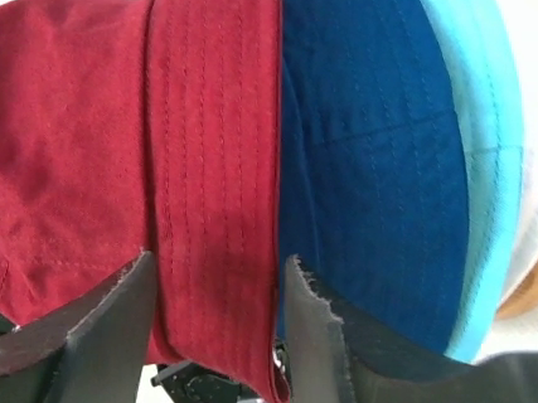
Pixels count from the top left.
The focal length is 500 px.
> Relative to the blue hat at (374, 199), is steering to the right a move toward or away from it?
Toward.
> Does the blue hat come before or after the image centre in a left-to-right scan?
After.
